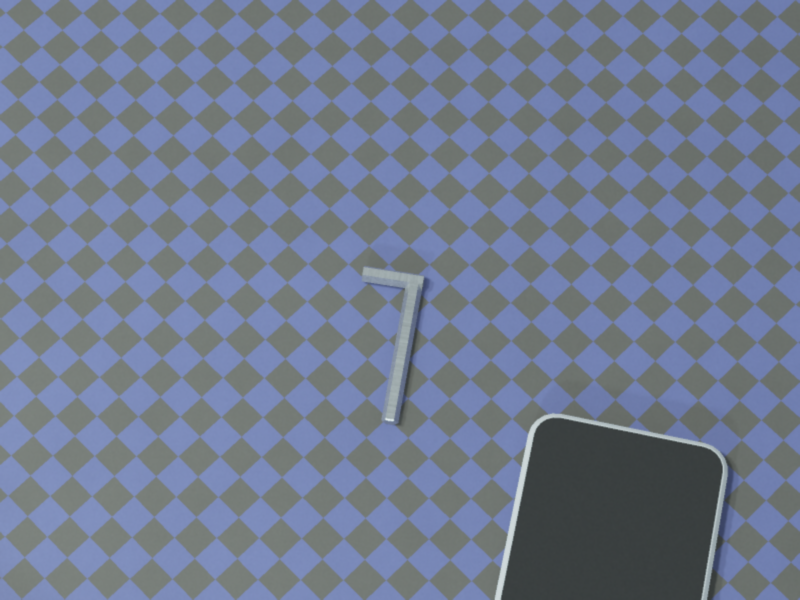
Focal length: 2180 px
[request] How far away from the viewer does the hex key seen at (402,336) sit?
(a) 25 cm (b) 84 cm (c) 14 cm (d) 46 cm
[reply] b
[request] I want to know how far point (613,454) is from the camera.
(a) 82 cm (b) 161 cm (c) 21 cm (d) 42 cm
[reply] a
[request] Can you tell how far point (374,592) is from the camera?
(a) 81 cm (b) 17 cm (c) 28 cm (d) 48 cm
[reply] a
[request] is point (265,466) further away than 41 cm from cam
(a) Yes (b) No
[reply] a
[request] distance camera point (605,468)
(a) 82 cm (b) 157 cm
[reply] a
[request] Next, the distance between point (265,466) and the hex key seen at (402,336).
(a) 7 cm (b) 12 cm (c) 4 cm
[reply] a
